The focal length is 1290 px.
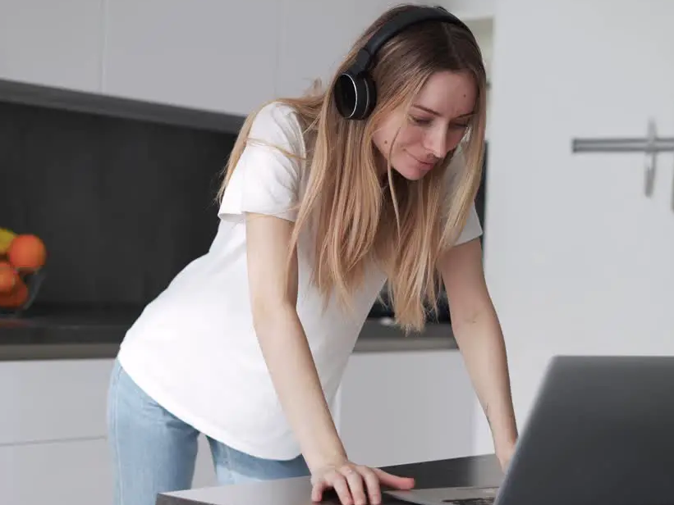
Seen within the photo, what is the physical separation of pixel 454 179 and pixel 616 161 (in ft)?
6.53

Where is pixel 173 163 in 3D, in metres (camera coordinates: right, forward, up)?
(-0.47, 3.75, 0.26)

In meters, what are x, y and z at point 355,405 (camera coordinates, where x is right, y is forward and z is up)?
(0.05, 3.30, -0.39)

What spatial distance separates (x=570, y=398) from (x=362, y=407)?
7.34 feet

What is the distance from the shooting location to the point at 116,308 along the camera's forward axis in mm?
3435

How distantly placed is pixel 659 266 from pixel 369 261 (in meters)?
2.01

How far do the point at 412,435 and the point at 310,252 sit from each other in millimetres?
1909

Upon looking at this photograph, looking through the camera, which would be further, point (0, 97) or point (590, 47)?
point (590, 47)

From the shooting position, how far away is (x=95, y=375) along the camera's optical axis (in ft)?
8.96

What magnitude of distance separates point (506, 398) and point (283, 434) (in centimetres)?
32

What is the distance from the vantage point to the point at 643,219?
3.55 m

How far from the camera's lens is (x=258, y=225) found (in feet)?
4.92

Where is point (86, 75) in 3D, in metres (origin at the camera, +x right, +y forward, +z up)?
(-0.58, 3.03, 0.42)

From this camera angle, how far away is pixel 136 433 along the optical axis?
5.83 feet

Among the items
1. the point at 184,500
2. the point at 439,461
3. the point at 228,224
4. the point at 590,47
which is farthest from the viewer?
the point at 590,47

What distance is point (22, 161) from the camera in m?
3.35

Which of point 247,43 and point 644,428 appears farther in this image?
point 247,43

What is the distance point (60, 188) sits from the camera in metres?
3.45

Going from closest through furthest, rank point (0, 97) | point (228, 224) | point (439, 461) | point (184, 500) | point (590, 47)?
1. point (184, 500)
2. point (439, 461)
3. point (228, 224)
4. point (0, 97)
5. point (590, 47)

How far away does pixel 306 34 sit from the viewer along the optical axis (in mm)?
3557

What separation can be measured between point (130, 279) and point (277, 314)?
223 centimetres

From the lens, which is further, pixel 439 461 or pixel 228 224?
pixel 228 224

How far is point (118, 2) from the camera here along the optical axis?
309 centimetres
